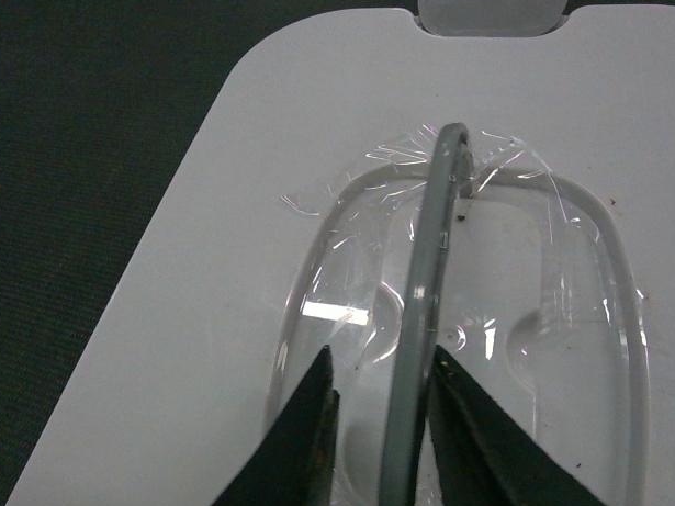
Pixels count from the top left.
Looking at the grey handle at x=428, y=288 and point x=447, y=41, the camera sits closer to the grey handle at x=428, y=288.
Looking at point x=308, y=262 and point x=442, y=495, the camera sits closer to point x=442, y=495.
Looking at point x=335, y=99 and point x=437, y=265, the camera sits closer to point x=437, y=265.
By my estimate, point x=205, y=328 is 13.6 centimetres from the camera.
The estimated depth of point x=345, y=383 from the camera is 12.2 centimetres.
